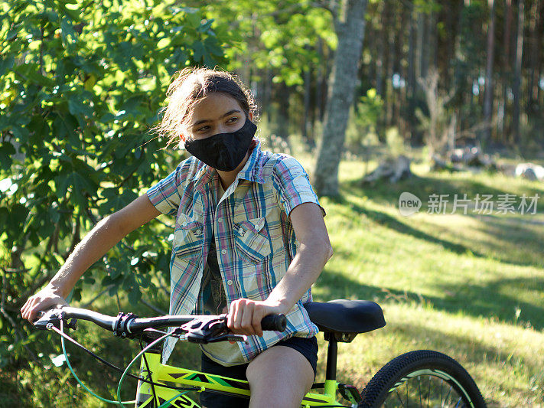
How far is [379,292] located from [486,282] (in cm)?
160

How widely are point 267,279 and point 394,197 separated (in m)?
10.1

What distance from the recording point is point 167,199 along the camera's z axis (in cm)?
252

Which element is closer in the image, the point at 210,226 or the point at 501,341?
the point at 210,226

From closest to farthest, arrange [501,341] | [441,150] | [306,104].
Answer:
[501,341]
[441,150]
[306,104]

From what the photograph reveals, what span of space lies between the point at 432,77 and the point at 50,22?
47.7 feet

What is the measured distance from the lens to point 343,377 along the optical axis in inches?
158

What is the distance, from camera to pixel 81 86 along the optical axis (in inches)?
132

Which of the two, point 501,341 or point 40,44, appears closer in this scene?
point 40,44

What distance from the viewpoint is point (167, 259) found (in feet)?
11.8

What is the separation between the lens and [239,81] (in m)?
2.53

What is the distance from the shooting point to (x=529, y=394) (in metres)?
3.86

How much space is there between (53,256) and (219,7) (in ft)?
35.7

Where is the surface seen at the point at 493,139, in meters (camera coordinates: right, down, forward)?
(10.86, -3.15, 28.90)

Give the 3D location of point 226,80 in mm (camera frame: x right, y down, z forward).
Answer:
(-175, -469, 2232)

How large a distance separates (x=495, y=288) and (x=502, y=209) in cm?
491

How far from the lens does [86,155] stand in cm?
339

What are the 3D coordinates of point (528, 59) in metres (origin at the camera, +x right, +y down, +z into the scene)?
(14.78, -8.34, 34.09)

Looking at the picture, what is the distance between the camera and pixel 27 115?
3.23m

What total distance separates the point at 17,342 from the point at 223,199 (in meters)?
2.40

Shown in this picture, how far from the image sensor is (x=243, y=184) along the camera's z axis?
232 centimetres

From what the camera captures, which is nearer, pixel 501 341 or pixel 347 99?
pixel 501 341

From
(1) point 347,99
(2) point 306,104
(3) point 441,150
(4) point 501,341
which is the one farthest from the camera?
(2) point 306,104
